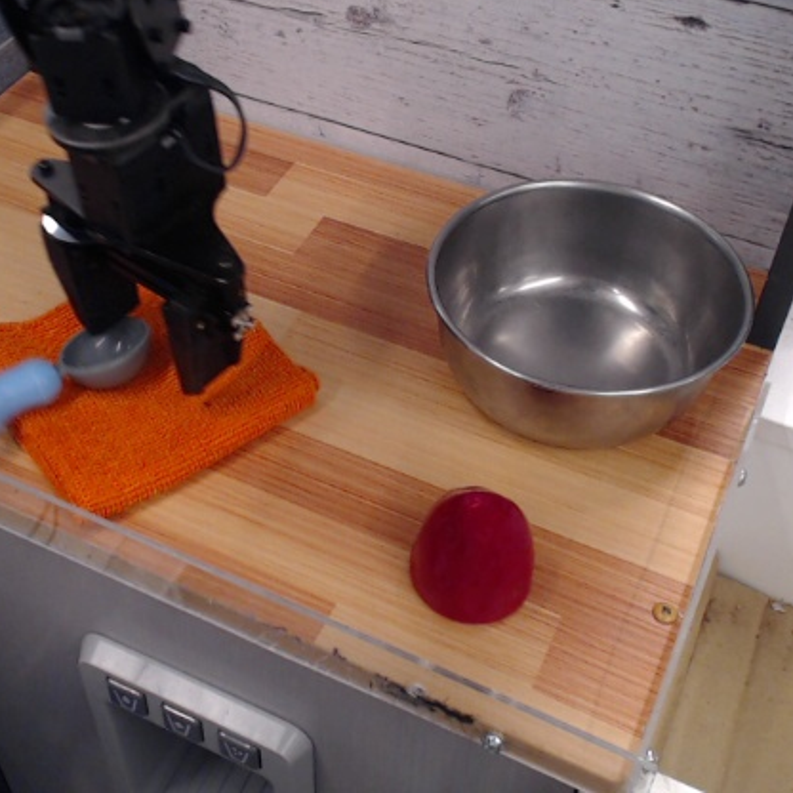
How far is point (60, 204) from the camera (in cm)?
43.0
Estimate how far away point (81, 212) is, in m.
0.409
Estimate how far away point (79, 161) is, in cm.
38.5
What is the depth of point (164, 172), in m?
0.391
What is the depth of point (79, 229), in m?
0.431
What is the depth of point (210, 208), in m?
0.406
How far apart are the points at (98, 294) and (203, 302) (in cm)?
7.7
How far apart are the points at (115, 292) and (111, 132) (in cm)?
10.9
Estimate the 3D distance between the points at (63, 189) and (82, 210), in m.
0.019
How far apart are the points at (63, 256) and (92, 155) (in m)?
0.066
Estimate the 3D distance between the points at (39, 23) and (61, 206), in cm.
9.5
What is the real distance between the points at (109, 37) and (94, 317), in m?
0.143
